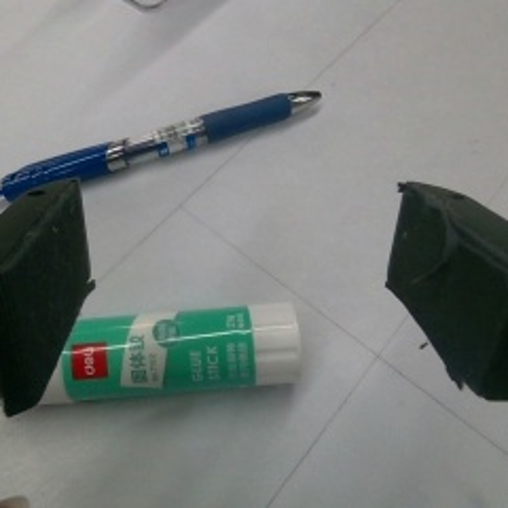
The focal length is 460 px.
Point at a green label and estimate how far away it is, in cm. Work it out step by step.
Location: (155, 354)
Edges: (154, 313), (160, 393)
Size in pixels = sqrt((160 - 154)**2 + (393 - 313)**2) = 80 px
Actual size ~ 2.4 cm
Distance from the camera = focal length * actual size / size in pixels = 460 * 2.4 / 80 = 13.8 cm
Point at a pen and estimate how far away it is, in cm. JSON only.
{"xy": [102, 159], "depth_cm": 18.9}
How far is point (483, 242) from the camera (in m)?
0.081
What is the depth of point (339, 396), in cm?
14.9
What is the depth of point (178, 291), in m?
0.169
